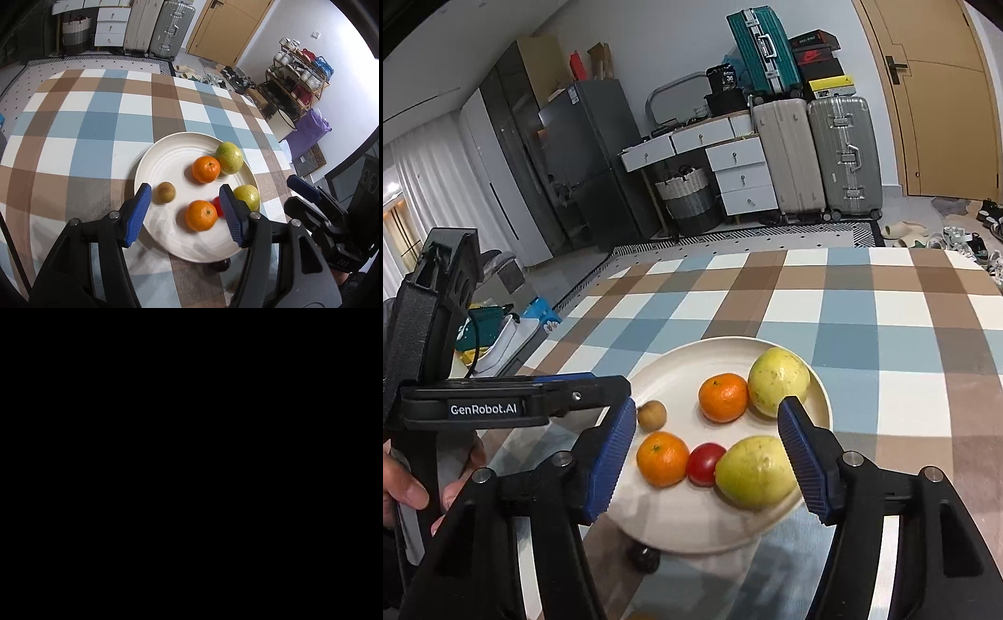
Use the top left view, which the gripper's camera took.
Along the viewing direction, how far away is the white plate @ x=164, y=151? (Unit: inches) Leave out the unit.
8.4
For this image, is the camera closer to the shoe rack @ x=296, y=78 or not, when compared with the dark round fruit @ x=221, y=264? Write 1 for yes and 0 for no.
0
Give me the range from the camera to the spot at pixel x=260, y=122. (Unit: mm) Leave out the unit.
431
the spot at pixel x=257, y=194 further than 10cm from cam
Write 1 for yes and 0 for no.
1
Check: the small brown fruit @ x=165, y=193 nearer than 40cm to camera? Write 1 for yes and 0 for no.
1
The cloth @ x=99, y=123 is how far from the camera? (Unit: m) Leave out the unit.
0.217
